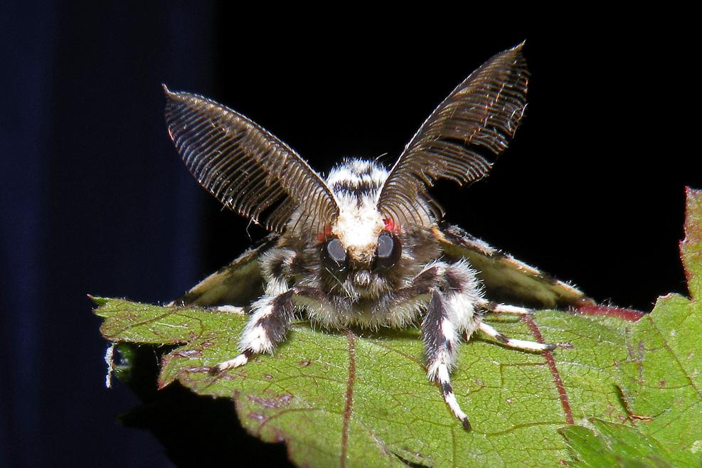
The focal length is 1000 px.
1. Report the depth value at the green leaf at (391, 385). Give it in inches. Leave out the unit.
1.6
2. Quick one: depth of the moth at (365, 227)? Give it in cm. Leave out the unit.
4.5
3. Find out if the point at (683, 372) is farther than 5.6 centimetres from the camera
No.
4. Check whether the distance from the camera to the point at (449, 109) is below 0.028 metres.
No.
